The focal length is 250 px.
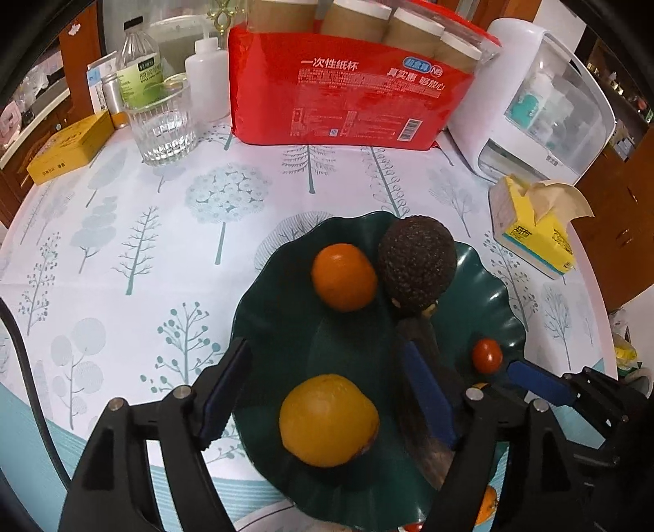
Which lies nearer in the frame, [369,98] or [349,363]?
[349,363]

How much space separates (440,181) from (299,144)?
0.19m

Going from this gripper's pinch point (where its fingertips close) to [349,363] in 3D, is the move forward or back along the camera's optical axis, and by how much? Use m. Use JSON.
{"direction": "forward", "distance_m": 0.034}

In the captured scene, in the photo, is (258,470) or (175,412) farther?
(258,470)

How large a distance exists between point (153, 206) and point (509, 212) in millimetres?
399

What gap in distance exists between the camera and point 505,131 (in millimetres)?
229

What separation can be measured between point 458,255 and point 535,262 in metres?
0.17

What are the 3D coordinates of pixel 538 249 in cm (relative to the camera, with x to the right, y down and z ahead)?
(26.9, -3.5, 23.1)

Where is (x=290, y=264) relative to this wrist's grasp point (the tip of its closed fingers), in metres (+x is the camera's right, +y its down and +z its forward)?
(-0.024, -0.044, 0.042)

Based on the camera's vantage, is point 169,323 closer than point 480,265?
Yes

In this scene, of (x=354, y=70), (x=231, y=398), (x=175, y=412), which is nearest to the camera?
(x=175, y=412)

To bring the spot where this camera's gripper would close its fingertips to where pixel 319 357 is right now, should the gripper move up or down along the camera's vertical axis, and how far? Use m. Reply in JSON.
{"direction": "down", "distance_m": 0.019}

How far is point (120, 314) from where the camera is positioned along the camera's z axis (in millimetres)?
153

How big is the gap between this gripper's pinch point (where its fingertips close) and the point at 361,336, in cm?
5.1

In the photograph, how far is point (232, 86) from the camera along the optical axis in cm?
19.2

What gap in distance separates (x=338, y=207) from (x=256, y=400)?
0.18 meters

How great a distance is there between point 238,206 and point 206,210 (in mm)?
32

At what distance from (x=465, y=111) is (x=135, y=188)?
1.539ft

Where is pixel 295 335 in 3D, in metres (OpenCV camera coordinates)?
(-0.020, 0.038, 0.163)

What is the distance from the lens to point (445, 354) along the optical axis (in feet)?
0.58

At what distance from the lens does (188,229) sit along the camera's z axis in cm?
19.9

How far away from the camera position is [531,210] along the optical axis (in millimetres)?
221

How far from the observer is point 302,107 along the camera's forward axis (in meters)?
0.22

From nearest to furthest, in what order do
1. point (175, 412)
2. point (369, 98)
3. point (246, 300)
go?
point (175, 412), point (246, 300), point (369, 98)

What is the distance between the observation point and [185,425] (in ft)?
0.19

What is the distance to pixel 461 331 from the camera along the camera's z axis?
0.616 ft

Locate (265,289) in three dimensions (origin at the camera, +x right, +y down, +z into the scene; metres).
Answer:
(-0.039, 0.008, 0.161)
